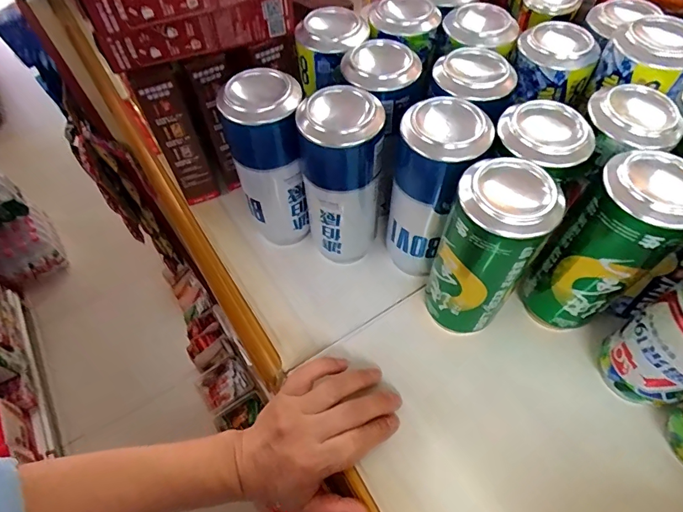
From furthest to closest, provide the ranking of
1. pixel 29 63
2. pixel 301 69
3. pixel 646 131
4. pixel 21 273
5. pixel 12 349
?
1. pixel 21 273
2. pixel 12 349
3. pixel 29 63
4. pixel 301 69
5. pixel 646 131

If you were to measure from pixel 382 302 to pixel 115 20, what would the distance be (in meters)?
0.319

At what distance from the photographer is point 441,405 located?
36.2cm

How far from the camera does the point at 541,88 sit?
1.157 feet

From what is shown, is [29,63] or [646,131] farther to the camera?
[29,63]

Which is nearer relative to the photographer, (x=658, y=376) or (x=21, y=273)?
(x=658, y=376)

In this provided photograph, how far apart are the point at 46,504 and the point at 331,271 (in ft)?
0.939

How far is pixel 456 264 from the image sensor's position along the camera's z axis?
1.000ft

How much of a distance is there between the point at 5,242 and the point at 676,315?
2.333m

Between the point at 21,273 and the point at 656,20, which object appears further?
the point at 21,273

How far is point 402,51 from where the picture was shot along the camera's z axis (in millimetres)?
339

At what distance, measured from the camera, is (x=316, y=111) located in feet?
1.031

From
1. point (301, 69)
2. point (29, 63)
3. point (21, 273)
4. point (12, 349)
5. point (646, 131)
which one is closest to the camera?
point (646, 131)

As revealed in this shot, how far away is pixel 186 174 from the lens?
1.469 feet

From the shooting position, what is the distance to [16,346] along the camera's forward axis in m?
1.626

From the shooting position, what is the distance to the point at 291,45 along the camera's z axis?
39.2cm

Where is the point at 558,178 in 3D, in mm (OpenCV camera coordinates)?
(148, -53, 289)

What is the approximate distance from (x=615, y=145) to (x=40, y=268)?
2.340 m

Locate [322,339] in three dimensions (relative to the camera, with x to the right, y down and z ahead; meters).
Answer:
(-0.017, 0.077, 0.390)

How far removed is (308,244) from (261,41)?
0.194 metres

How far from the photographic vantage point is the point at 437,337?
38.6 centimetres

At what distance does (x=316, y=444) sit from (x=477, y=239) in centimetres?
18.9

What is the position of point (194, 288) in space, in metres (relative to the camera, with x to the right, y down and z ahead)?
(-0.656, 0.145, 1.899)
